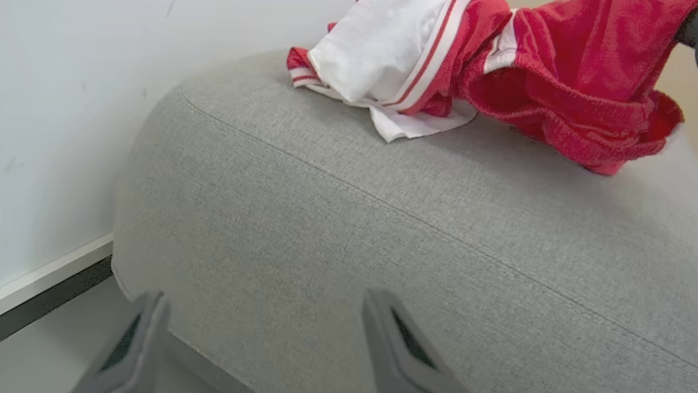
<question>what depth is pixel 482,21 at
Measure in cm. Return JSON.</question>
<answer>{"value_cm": 39.3}</answer>
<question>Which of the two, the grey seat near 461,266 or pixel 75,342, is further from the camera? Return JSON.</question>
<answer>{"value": "pixel 75,342"}</answer>
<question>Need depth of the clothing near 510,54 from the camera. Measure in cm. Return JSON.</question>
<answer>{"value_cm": 38.3}</answer>
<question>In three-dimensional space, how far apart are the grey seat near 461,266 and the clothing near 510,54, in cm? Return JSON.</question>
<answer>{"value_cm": 15.6}</answer>
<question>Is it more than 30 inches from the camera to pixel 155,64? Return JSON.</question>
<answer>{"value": false}</answer>
